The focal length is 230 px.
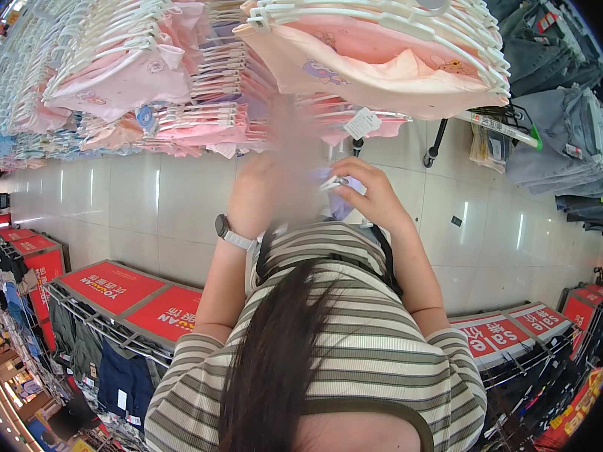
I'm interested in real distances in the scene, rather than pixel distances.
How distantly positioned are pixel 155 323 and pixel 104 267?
0.873 metres

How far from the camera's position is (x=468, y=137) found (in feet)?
4.256

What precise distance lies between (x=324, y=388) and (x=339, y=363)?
0.029m

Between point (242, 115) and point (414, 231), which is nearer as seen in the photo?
point (414, 231)

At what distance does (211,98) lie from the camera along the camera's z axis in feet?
1.634

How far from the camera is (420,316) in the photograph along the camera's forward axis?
333 millimetres

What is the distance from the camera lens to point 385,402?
0.491 feet

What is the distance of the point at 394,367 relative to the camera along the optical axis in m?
0.181

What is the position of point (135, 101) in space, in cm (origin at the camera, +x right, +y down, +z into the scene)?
(-29.4, -22.1, 29.0)

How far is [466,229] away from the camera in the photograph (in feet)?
4.507

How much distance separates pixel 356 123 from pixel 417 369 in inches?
13.76

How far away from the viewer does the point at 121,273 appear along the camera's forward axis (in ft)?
4.190

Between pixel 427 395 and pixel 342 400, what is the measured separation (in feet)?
0.293

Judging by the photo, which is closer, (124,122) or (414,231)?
(414,231)

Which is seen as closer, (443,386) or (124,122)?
(443,386)

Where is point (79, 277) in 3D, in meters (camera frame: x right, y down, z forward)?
(-1.552, 0.385, 1.038)

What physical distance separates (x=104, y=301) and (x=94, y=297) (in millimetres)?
96

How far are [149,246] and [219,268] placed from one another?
1617 mm

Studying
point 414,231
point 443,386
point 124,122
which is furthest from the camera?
point 124,122

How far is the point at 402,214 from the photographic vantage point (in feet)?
1.042

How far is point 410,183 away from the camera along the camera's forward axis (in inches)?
53.75

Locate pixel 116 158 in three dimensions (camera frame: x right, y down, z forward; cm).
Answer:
(-158.0, -57.4, 145.8)

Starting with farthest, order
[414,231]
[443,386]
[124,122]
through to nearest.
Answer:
[124,122]
[414,231]
[443,386]
